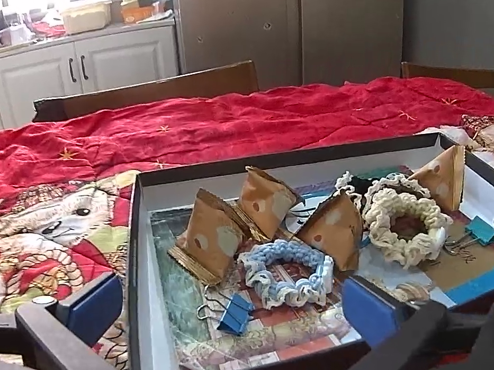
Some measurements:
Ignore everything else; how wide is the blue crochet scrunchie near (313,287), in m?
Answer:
~0.057 m
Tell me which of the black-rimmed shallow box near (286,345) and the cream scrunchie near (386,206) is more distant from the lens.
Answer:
the cream scrunchie
